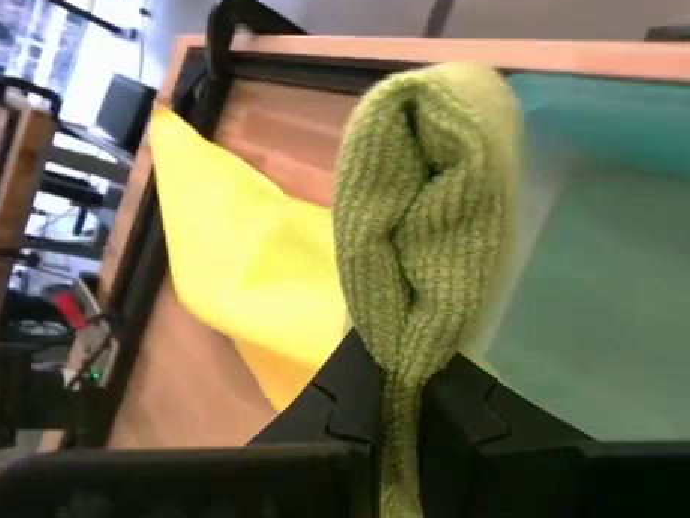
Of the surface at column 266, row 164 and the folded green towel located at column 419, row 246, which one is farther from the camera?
the surface at column 266, row 164

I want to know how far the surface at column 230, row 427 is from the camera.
36.5 centimetres

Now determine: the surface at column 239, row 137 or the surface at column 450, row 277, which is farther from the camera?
the surface at column 239, row 137

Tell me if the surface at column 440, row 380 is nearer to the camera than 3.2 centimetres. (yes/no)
no

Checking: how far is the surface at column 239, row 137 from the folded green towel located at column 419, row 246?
39.3 centimetres

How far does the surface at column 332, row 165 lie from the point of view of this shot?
33.9 centimetres

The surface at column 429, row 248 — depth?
8.1 centimetres

